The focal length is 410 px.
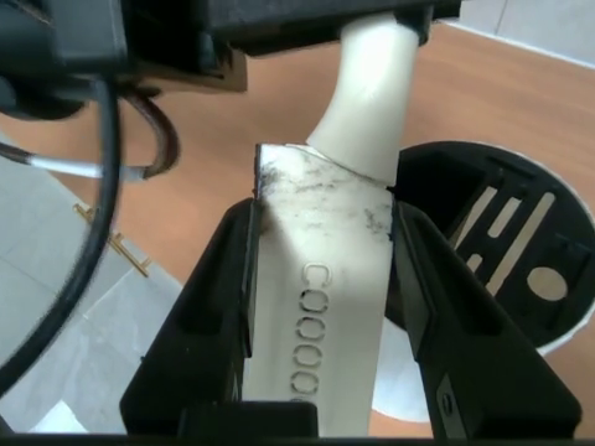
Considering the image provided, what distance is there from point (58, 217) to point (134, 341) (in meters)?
0.50

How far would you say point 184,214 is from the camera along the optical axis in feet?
1.75

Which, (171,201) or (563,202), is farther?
(171,201)

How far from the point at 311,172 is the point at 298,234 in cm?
2.0

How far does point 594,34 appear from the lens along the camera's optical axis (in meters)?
0.55

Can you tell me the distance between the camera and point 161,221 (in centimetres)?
53.2

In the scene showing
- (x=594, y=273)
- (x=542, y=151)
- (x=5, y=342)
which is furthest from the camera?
(x=5, y=342)

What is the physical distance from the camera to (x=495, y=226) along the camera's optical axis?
24.7 cm

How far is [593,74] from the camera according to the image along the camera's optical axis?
588 millimetres

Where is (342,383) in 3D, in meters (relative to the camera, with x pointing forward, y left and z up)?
(0.127, -0.014, -0.051)

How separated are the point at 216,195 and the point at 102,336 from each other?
41.88 inches

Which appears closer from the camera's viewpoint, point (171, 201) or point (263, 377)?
point (263, 377)

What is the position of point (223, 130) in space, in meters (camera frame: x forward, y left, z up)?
(0.627, 0.115, 0.143)

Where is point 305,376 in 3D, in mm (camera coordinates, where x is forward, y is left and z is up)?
(127, -2, -48)

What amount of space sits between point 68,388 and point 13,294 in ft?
1.34

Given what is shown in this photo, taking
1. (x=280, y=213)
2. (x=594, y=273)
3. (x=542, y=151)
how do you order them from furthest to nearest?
(x=542, y=151)
(x=594, y=273)
(x=280, y=213)

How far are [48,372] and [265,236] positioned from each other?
1.53m

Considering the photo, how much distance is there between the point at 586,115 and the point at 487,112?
12.9 centimetres

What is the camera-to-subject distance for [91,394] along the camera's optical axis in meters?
1.26

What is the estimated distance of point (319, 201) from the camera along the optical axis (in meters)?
0.12

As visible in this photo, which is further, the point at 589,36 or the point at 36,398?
the point at 36,398

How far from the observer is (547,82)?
61.1 cm

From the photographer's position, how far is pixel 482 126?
57.5 centimetres
